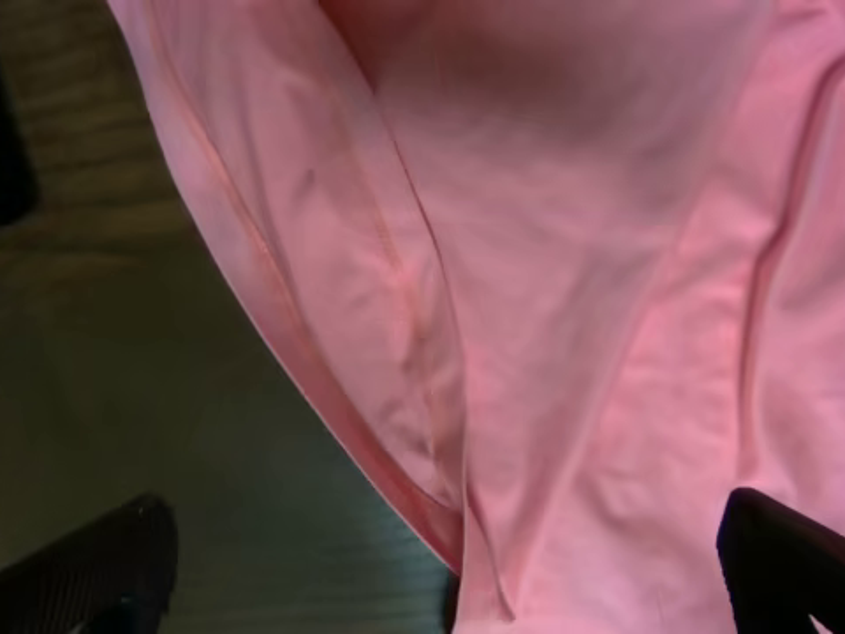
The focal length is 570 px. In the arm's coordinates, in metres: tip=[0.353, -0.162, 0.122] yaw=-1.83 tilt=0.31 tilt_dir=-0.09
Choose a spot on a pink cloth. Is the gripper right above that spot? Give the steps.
Pink cloth: at (597, 222)
Where the gripper would land: (451, 356)
Offset right in the picture ≈ 0.054 m
Offset up in the picture ≈ 0.051 m
Picture right, in the arm's axes = (cos(yaw), sin(yaw)) = (cos(-1.83), sin(-1.83)) = (-0.256, -0.967)
Picture up, in the arm's axes = (-sin(yaw), cos(yaw)) = (0.967, -0.256)
Move = offset right × picture right + offset up × picture up = 0.054 × (-0.256, -0.967) + 0.051 × (0.967, -0.256) = (0.035, -0.065) m
New position = tip + move = (0.353, -0.162) + (0.035, -0.065) = (0.388, -0.227) m
Length of the move = √(0.035² + (-0.065)²) = 0.074 m
Lined up (within 0.02 m)? 0.074 ≥ 0.02, so no
